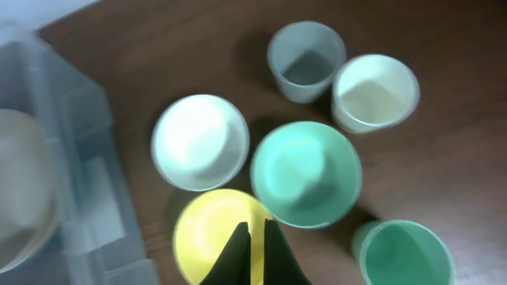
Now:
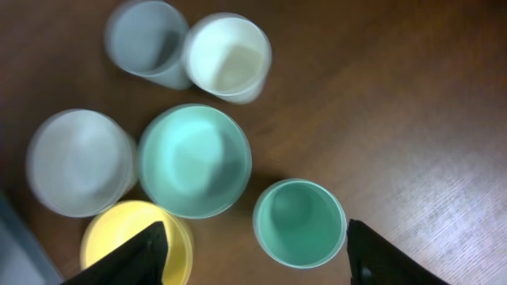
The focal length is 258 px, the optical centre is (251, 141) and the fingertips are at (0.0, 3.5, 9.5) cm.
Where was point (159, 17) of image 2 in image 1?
[313, 38]
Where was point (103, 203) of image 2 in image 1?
[204, 183]
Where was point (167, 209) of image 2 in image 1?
[266, 208]
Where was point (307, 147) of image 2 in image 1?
[405, 192]
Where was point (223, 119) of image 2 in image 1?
[338, 143]
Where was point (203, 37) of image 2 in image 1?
[355, 67]
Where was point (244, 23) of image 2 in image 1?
[398, 66]
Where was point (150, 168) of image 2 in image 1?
[258, 166]
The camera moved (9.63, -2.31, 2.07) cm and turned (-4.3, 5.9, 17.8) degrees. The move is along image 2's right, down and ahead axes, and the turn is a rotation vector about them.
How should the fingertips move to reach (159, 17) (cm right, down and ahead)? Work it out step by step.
Same point in image 1: (313, 38)
Lens distortion: small
With the camera's turn undone = (313, 38) rotated by (4.3, -5.9, -17.8) degrees = (250, 6)
Shift in x = 250 - 159 = 91 px
Pixels from centre = 250 - 251 = -1 px
Depth = (focal length × move right - pixels from centre × move ahead) / shift = (258 × 9.63 - (-1) × 2.07) / 91 = (2484.54 - (-2.07)) / 91 = 2486.61 / 91 = 27.3 cm
Right of the camera = (x - centre x) × depth / focal length = (159 - 251) × 27.3 / 258 = -9.7 cm
Down from the camera = (y - centre y) × depth / focal length = (17 - 141) × 27.3 / 258 = -13.1 cm
Offset = (right, down, depth) - fingertips = (-9.7, -13.1, 27.3) - (0.0, 3.5, 9.5) = (-9.7, -16.6, 17.8) cm
Between the fingers? no
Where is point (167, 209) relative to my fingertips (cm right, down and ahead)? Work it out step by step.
Same point in image 1: (266, 208)
Lens distortion: small
With the camera's turn undone = (266, 208) rotated by (4.3, -5.9, -17.8) degrees = (256, 184)
Shift in x = 256 - 167 = 89 px
Pixels from centre = 256 - 251 = 5 px
Depth = (focal length × move right - pixels from centre × move ahead) / shift = (258 × 9.63 - 5 × 2.07) / 89 = (2484.54 - 10.35) / 89 = 2474.19 / 89 = 27.8 cm
Right of the camera = (x - centre x) × depth / focal length = (167 - 251) × 27.8 / 258 = -9.1 cm
Down from the camera = (y - centre y) × depth / focal length = (209 - 141) × 27.8 / 258 = 7.3 cm
Offset = (right, down, depth) - fingertips = (-9.1, 7.3, 27.8) - (0.0, 3.5, 9.5) = (-9.1, 3.8, 18.3) cm
Between the fingers? no
